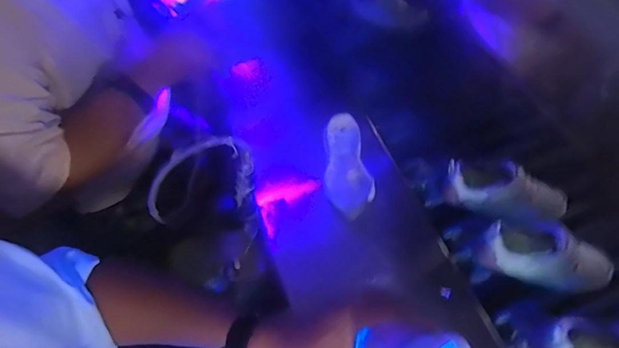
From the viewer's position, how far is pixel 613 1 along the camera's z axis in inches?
26.43

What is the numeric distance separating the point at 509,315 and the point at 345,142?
0.356m

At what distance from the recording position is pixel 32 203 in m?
0.494

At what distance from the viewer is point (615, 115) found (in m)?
0.718

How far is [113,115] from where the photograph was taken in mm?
566

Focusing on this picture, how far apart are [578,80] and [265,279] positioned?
69.4cm

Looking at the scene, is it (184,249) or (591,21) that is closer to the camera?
(184,249)

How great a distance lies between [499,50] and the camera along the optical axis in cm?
79.3

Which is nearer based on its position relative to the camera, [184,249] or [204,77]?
[184,249]

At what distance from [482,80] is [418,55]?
0.475 feet

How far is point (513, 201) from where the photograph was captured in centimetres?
60.4

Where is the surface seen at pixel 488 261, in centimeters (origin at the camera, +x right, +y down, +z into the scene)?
(26.4, 12.9, 56.8)

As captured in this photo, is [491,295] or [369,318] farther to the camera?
[491,295]

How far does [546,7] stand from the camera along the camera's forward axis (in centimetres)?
72.4

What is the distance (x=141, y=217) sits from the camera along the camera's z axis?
2.421 ft

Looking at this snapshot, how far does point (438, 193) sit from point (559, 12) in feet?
1.379

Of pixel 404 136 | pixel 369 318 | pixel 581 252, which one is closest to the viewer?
pixel 369 318

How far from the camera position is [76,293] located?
34.6 centimetres

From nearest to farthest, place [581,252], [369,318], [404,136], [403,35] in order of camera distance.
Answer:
[369,318] < [581,252] < [404,136] < [403,35]

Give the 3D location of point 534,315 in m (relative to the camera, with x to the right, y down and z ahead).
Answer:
(0.316, 0.199, 0.541)

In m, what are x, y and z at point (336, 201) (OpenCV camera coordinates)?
(0.041, 0.042, 0.587)

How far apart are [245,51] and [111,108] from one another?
0.265 m

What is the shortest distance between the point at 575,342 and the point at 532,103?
48.9cm
